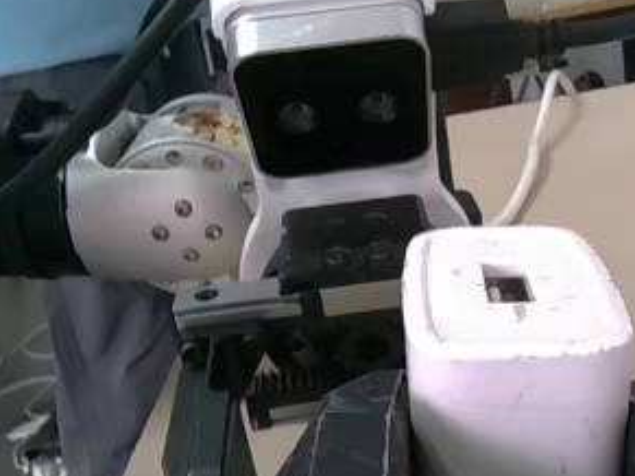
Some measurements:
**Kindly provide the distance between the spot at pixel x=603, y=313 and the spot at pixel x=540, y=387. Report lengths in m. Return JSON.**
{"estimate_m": 0.011}

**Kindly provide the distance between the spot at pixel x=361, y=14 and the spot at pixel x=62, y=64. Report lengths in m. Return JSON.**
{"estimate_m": 0.765}

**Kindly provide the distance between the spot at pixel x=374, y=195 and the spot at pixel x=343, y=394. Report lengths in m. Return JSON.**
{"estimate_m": 0.122}

